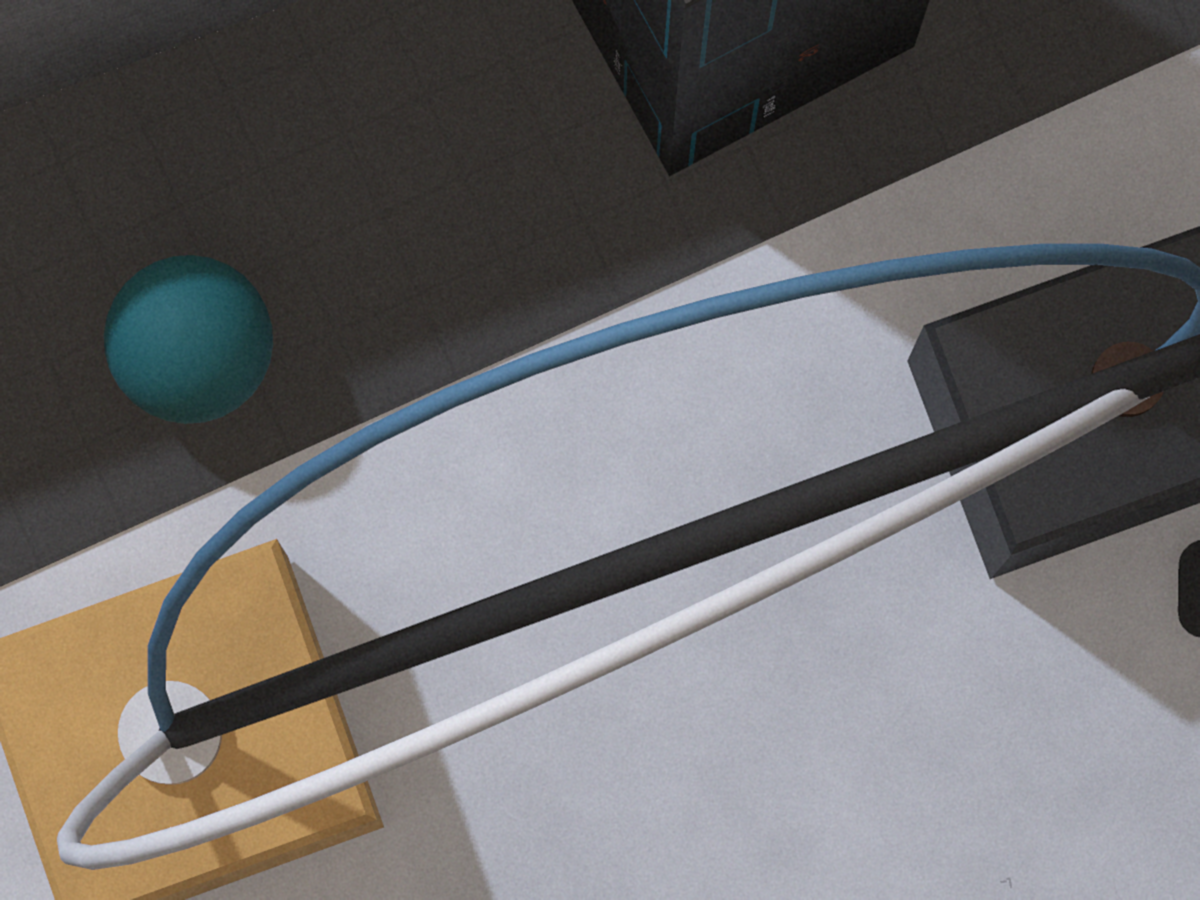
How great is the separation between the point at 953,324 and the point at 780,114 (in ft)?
0.302

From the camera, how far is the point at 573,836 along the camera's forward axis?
1.067m

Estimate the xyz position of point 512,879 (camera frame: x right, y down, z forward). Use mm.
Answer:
(-22, 109, 1065)

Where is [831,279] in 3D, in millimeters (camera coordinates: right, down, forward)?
(46, -34, 837)

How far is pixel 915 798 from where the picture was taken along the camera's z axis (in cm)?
106.8

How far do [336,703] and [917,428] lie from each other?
6.63 inches

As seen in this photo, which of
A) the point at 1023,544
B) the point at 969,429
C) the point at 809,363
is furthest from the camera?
the point at 809,363

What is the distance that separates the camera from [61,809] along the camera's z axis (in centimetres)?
102.5

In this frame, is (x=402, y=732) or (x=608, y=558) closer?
(x=608, y=558)

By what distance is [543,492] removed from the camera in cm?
107.9

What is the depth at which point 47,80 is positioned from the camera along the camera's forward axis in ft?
3.540

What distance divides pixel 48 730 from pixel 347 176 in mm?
168

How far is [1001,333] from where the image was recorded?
1.025 meters

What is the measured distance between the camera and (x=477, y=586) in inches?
42.34

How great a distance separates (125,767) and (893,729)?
0.669 ft

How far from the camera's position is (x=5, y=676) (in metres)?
1.029

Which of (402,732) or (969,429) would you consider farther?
(402,732)
